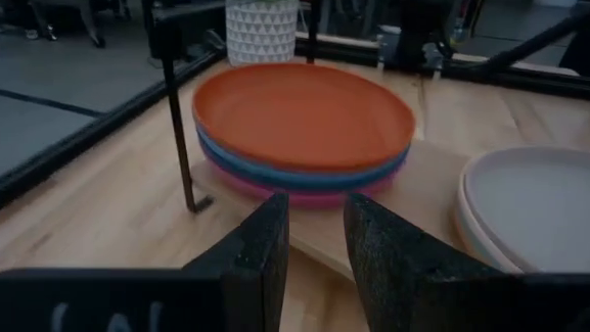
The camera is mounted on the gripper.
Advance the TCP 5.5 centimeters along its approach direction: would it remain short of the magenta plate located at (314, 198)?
yes
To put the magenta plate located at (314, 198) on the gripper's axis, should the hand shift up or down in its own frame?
down
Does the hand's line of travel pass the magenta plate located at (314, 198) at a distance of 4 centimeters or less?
no
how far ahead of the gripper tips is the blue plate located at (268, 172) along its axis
117 millimeters
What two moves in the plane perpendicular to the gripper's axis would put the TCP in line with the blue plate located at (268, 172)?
27 millimeters to the left, 38 millimeters down
